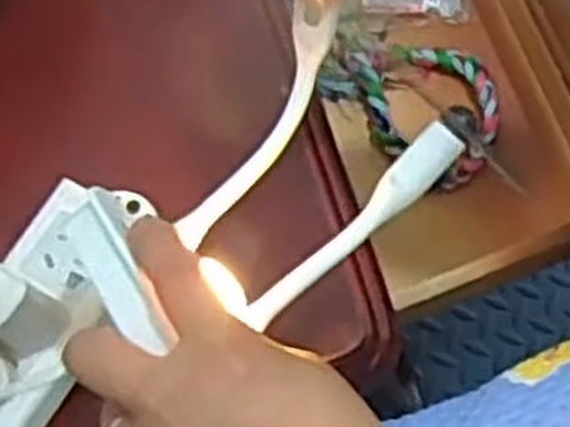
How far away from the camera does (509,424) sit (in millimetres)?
512

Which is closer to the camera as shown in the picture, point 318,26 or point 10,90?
point 318,26

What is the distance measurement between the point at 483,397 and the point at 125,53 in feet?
0.939

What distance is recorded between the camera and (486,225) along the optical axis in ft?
2.314

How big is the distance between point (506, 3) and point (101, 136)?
29.9cm

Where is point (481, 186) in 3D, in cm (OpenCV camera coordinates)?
(13.6, -1.9, 71.3)

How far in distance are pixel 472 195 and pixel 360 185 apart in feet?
0.288

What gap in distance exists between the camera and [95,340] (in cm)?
37.7

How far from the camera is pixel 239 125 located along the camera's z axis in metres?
0.650

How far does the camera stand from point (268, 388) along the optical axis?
13.99 inches

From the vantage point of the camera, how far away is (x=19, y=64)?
0.613 m

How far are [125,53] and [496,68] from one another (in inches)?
10.67

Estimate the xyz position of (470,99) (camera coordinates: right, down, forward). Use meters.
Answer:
(0.134, -0.083, 0.741)

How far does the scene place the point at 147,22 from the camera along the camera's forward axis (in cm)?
62.6

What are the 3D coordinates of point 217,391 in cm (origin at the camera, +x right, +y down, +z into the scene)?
(-2.1, 5.8, 35.3)

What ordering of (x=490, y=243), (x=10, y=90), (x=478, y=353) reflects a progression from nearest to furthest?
(x=10, y=90) → (x=490, y=243) → (x=478, y=353)

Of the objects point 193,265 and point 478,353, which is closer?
point 193,265

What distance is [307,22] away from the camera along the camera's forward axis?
397 mm

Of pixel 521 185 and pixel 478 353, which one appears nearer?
pixel 521 185

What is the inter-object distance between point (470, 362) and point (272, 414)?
2.072 ft

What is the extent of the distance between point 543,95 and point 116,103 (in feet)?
0.962

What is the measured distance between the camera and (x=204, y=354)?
1.165 feet

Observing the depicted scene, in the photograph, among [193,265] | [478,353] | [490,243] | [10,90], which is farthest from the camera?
[478,353]
